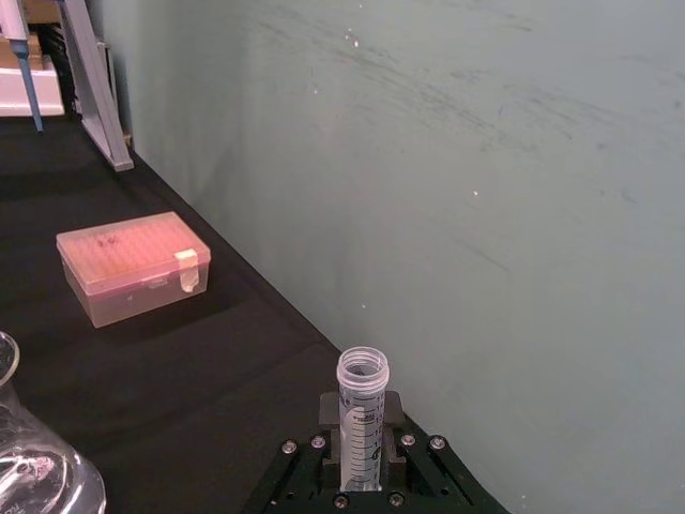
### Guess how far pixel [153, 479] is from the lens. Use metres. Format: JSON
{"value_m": 0.293}

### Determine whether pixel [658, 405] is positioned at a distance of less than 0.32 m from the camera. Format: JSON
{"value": false}

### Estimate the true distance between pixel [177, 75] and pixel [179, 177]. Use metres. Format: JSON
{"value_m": 0.333}

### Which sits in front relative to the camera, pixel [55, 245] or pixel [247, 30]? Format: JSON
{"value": "pixel [55, 245]"}

